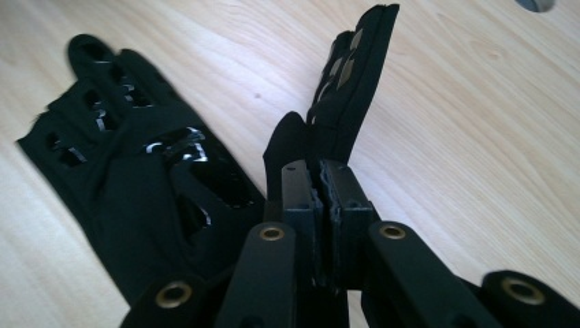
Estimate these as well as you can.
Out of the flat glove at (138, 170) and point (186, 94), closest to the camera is the flat glove at (138, 170).
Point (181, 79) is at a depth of 22.1 cm.
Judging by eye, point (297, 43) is 24.3 cm from the camera.
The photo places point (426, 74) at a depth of 24.8 cm.
